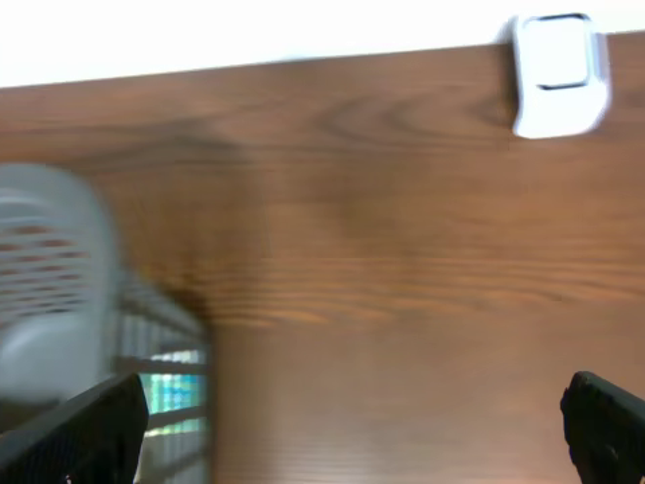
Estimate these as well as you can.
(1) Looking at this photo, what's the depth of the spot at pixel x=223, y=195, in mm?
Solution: That's 542 mm.
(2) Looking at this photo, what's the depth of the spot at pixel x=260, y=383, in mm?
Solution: That's 473 mm.
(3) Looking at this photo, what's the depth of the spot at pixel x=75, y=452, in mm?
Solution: That's 80 mm.
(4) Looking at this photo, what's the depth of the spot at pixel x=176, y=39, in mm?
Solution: That's 539 mm.
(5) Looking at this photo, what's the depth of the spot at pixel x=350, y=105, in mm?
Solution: That's 559 mm.
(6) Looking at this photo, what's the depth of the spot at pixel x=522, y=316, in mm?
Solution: That's 462 mm.
